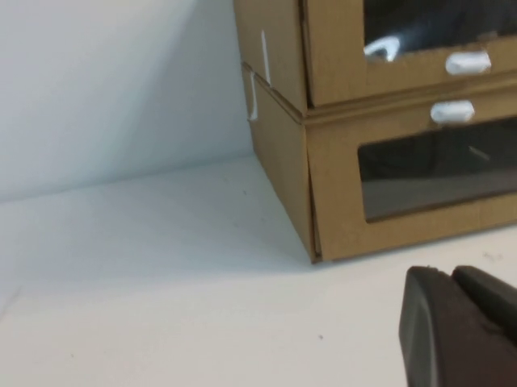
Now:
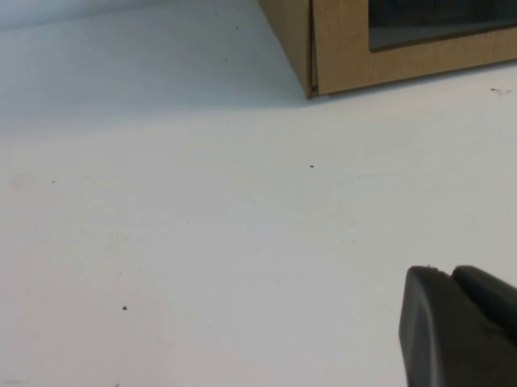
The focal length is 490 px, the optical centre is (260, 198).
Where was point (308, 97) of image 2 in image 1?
[313, 262]
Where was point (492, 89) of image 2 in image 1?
[484, 255]
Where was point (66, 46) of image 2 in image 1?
[88, 215]
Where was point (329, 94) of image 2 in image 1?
[332, 260]
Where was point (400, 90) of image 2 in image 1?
[398, 255]
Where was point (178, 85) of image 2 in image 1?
[191, 251]
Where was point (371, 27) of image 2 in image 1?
[365, 200]
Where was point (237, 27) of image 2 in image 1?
[244, 195]
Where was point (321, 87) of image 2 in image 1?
[324, 254]
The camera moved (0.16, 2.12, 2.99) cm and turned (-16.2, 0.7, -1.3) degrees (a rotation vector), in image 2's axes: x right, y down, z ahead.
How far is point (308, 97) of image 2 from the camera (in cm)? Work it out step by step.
Same point in image 1: (313, 262)
Lens distortion: small
Without the rotation = (313, 262) rotated by (16.2, -0.7, 1.3) degrees = (307, 124)
Shift in y = 124 - 97 = 27 px
Pixels from centre = 124 - 198 = -74 px
Depth = (focal length * move down - pixels from centre * move ahead) / shift = (490 * 2.12 - (-74) * 2.99) / 27 = (1038.8 - (-221.26)) / 27 = 1260.06 / 27 = 46.7 cm
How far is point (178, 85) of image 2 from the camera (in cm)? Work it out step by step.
Same point in image 1: (191, 251)
Lens distortion: small
Without the rotation = (191, 251) rotated by (16.2, -0.7, 1.3) degrees = (185, 110)
Shift in y = 110 - 85 = 25 px
Pixels from centre = 110 - 198 = -88 px
Depth = (focal length * move down - pixels from centre * move ahead) / shift = (490 * 2.12 - (-88) * 2.99) / 25 = (1038.8 - (-263.12)) / 25 = 1301.92 / 25 = 52.1 cm
